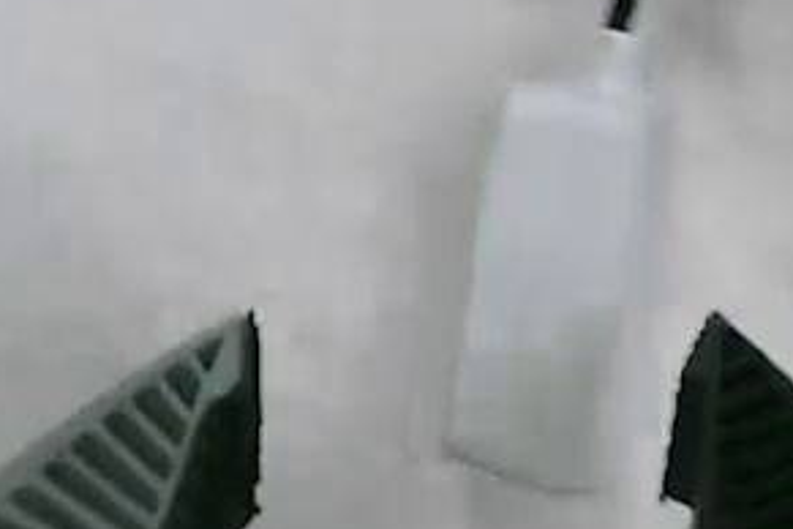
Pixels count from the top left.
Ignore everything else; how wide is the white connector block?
2.4 cm
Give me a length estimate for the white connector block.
6.3 cm
